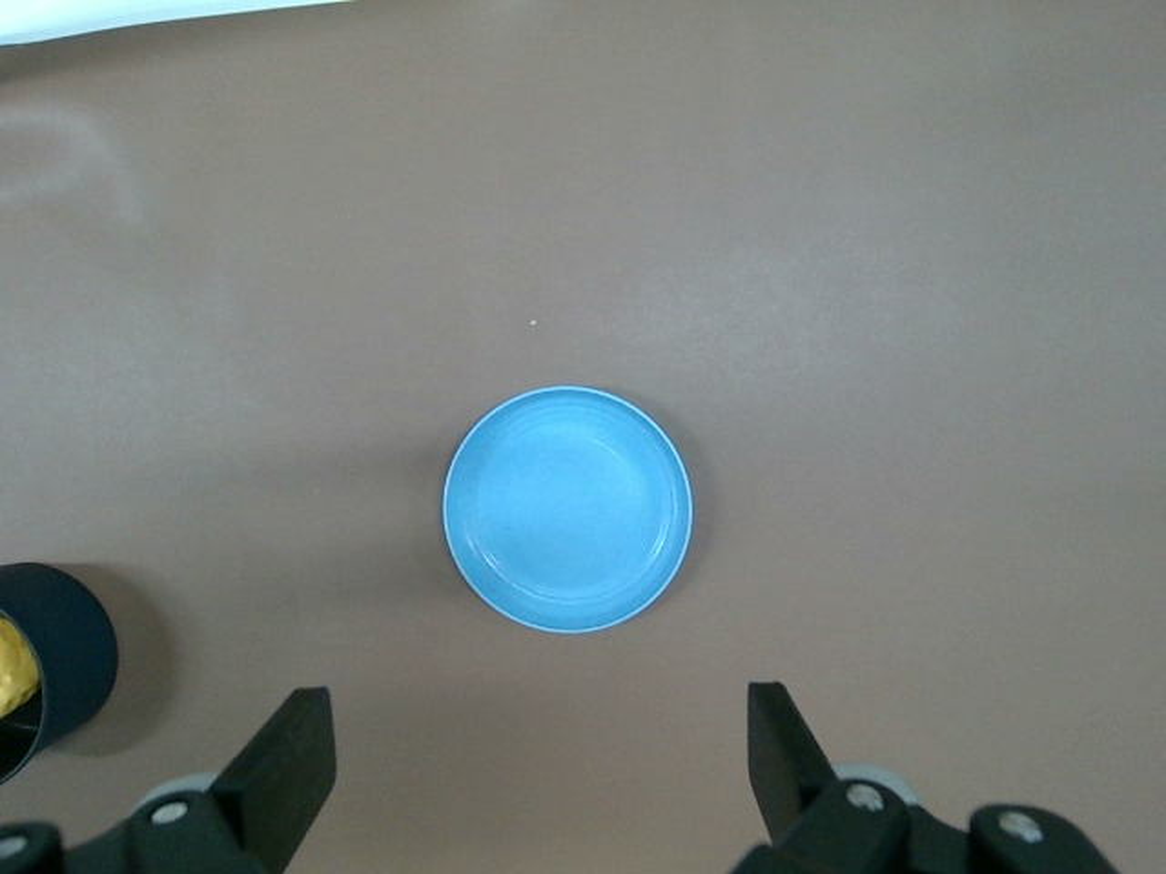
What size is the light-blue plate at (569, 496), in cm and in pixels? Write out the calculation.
Actual span: about 19.8 cm
Opposite edges: (480, 421), (655, 596)
Span in pixels = sqrt((655 - 480)^2 + (596 - 421)^2) = 247 px
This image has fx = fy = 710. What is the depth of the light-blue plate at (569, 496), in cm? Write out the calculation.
Depth = focal length * actual span / span in pixels = 710 * 19.8 / 247 = 56.9 cm
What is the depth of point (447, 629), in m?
0.599
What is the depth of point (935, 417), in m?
0.559
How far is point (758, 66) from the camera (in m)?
0.546
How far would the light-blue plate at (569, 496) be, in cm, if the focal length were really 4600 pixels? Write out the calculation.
Depth = focal length * actual span / span in pixels = 4600 * 19.8 / 247 = 368.7 cm
